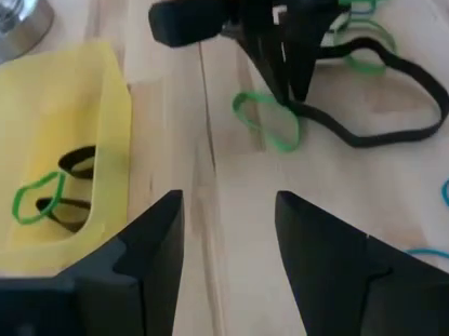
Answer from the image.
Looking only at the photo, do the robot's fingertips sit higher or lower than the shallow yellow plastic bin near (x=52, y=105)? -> lower
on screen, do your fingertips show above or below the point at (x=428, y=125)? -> below
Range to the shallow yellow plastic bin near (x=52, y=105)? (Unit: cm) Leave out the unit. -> 36.5
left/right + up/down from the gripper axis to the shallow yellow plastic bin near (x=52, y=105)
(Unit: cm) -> left: 16.4, down: 3.0
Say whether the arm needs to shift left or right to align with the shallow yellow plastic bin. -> left
